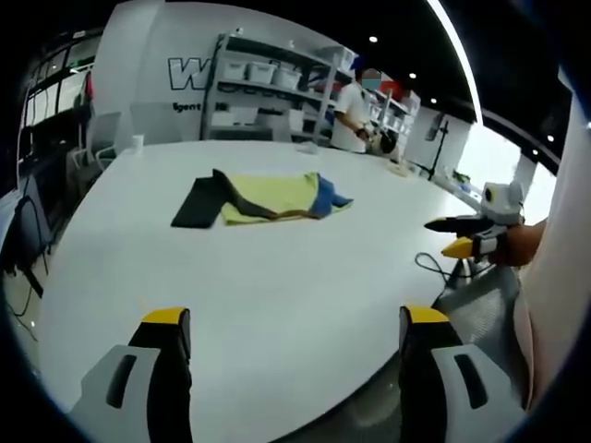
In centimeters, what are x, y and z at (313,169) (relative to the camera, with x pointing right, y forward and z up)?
(6.3, 83.6, 22.8)

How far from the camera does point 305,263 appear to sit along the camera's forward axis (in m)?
0.331

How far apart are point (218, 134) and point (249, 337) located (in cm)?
241.3

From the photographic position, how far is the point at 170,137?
40.57 inches

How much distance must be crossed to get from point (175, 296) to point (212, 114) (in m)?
2.120

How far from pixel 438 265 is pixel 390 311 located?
255 mm

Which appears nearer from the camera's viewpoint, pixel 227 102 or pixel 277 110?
pixel 227 102

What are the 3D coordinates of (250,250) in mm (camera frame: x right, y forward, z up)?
(-83, 329, -50)

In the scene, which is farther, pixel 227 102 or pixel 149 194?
pixel 227 102

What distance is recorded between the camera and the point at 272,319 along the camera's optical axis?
8.94 inches

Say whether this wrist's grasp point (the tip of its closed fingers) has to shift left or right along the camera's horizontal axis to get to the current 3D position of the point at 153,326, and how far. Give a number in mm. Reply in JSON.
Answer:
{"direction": "left", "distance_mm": 63}

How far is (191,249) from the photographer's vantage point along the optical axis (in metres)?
0.292

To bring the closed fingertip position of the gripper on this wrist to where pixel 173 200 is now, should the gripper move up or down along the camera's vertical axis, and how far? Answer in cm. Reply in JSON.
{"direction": "up", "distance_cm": 10.0}

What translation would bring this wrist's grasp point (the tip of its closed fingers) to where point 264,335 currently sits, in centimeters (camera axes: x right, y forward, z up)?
(-3.9, 8.1, -8.7)

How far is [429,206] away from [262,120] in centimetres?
214.2

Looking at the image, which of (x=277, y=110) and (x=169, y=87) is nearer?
(x=169, y=87)

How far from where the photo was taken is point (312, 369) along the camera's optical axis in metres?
0.178

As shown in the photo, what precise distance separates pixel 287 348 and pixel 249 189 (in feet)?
1.351

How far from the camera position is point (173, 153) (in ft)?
2.271

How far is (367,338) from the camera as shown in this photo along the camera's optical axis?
0.735 feet

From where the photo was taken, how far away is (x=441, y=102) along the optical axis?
11.960 ft

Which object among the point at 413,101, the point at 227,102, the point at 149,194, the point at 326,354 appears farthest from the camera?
the point at 413,101

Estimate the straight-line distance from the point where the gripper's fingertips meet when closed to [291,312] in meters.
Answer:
0.140

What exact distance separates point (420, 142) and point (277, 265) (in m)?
5.621

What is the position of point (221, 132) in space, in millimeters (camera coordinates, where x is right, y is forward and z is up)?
(-946, 2076, 1081)

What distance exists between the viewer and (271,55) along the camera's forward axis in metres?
1.967

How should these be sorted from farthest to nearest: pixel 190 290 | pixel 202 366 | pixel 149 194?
pixel 149 194, pixel 190 290, pixel 202 366
